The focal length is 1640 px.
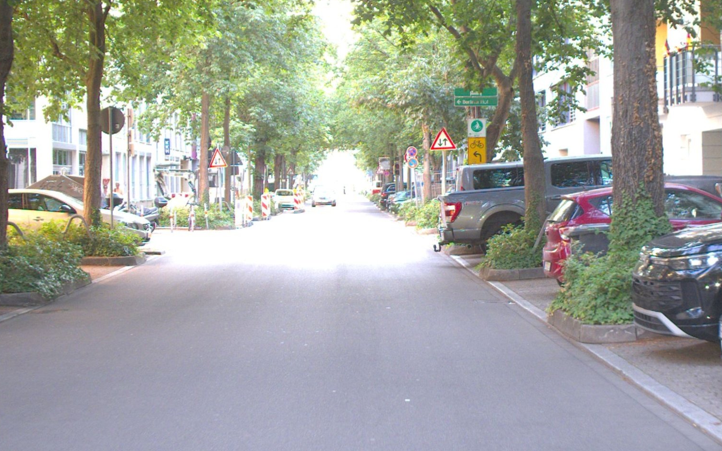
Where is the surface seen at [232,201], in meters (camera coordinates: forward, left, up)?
(73.52, 5.74, 1.09)

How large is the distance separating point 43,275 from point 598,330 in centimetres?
1009

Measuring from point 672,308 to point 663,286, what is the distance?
0.62 meters

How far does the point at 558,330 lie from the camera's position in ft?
58.8

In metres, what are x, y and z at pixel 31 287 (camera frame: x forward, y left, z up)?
(22.97, 4.60, -0.86)

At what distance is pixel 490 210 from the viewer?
3152cm

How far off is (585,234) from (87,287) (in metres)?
9.07

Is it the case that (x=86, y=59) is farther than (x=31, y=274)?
Yes

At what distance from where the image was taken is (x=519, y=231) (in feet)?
92.5

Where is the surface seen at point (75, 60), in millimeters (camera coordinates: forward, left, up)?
(37189, 6473, 3726)

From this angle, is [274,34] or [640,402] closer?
[640,402]

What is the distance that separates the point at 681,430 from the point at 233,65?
48.3 metres

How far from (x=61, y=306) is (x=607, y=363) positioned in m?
10.4

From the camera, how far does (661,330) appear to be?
13.8 m

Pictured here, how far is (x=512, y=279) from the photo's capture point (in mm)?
26431

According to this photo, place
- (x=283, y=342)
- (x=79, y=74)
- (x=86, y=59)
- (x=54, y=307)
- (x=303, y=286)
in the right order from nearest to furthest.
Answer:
(x=283, y=342) → (x=54, y=307) → (x=303, y=286) → (x=79, y=74) → (x=86, y=59)

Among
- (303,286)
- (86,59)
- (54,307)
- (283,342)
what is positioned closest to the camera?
(283,342)

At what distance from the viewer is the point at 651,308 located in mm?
14565

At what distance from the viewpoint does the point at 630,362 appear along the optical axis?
14.3m

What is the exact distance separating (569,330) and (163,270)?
47.0ft

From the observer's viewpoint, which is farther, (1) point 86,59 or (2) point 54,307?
(1) point 86,59

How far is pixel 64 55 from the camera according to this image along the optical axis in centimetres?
3802

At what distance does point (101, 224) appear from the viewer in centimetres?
3407
